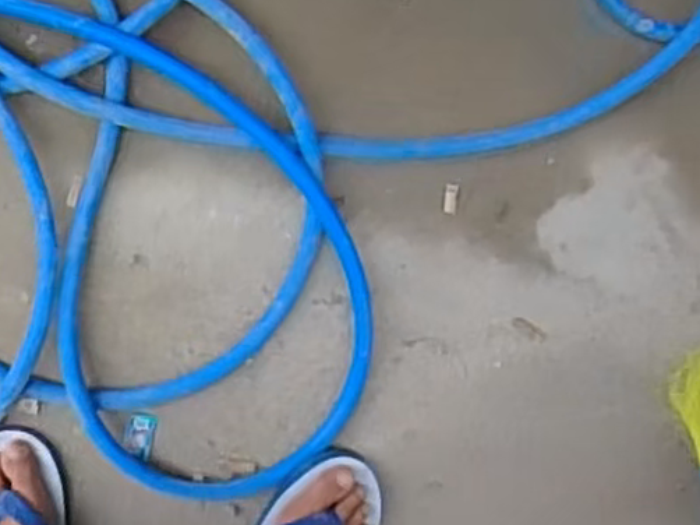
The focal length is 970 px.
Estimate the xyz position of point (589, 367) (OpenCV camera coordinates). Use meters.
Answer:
(0.234, 0.101, 0.985)

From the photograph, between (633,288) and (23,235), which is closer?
(23,235)

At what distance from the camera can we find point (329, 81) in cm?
92.6

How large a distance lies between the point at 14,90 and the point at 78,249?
0.494ft

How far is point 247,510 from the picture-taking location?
0.939m

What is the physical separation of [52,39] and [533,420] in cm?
58.5

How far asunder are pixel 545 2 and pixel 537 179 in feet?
0.551

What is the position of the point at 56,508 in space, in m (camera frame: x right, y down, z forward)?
(-0.266, 0.221, 0.893)

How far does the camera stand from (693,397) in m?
0.941

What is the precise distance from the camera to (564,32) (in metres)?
0.920

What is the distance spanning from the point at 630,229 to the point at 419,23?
0.291 m

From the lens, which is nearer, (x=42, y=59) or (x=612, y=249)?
(x=42, y=59)

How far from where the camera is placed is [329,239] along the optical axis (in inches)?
35.08

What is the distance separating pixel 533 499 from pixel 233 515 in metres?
0.300

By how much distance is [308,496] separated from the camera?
3.004ft

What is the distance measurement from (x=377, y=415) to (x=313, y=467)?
77mm

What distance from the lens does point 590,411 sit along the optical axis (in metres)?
0.992

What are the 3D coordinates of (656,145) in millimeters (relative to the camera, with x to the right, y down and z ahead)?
(296, -114, 953)

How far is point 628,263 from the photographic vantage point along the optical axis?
0.975 metres

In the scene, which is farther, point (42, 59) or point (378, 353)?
point (378, 353)

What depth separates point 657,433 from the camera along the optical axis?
0.986 m
